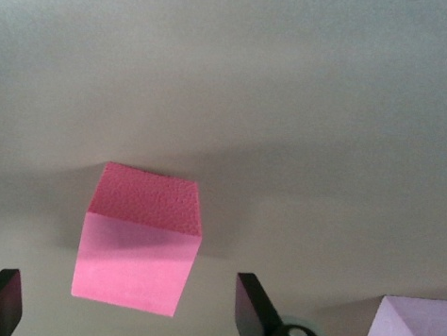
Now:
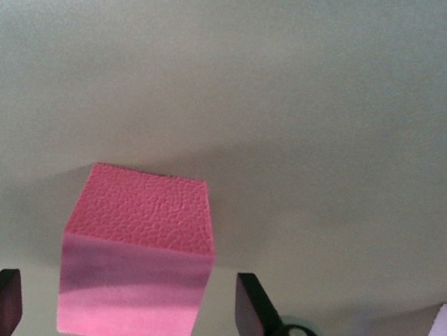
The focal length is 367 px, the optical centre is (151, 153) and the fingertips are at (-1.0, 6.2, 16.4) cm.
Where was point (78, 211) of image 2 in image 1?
[97, 198]
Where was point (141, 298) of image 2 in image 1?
[142, 270]
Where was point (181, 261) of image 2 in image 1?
[175, 241]
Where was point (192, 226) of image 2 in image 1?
[185, 215]
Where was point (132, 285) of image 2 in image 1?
[135, 258]
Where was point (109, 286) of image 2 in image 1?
[117, 258]
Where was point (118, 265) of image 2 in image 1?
[125, 241]
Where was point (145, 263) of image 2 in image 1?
[147, 240]
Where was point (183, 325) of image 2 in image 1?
[172, 293]
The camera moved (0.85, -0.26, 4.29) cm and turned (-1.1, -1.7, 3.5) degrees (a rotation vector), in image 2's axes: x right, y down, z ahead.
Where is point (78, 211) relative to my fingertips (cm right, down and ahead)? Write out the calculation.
In image 1: (97, 198)
Lens distortion: small
Corrected for the turn = (97, 198) rotated by (1.1, 1.7, -3.5) degrees = (111, 194)
Shift in x = 111 − 78 = 33 px
Pixels from centre = 111 − 151 = -40 px
Depth = (focal length × move right − pixels from centre × move ahead) / shift = (367 × 0.85 − (-40) × 4.29) / 33 = (311.95 − (-171.6)) / 33 = 483.55 / 33 = 14.7 cm
Right of the camera = (x − centre x) × depth / focal length = (78 − 151) × 14.7 / 367 = -2.9 cm
Down from the camera = (y − centre y) × depth / focal length = (211 − 153) × 14.7 / 367 = 2.3 cm
Offset = (right, down, depth) − fingertips = (-2.9, 2.3, 14.7) − (-1.0, 6.2, 16.4) = (-1.9, -3.9, -1.7) cm
Between the fingers? no
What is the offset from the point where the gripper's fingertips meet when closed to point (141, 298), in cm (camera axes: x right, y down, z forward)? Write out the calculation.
In image 1: (142, 270)
Lens distortion: small
Corrected for the turn = (142, 270) rotated by (1.1, 1.7, -3.5) degrees = (160, 262)
Shift in y = 262 − 298 = -36 px
Pixels from centre = 262 − 153 = 109 px
Depth = (focal length × move down − pixels from centre × move ahead) / shift = (367 × (-0.26) − 109 × 4.29) / (-36) = (-95.42 − 467.61) / (-36) = -563.03 / (-36) = 15.6 cm
Right of the camera = (x − centre x) × depth / focal length = (141 − 151) × 15.6 / 367 = -0.4 cm
Down from the camera = (y − centre y) × depth / focal length = (298 − 153) × 15.6 / 367 = 6.2 cm
Offset = (right, down, depth) − fingertips = (-0.4, 6.2, 15.6) − (-1.0, 6.2, 16.4) = (0.6, 0.0, -0.8) cm
Between the fingers? yes
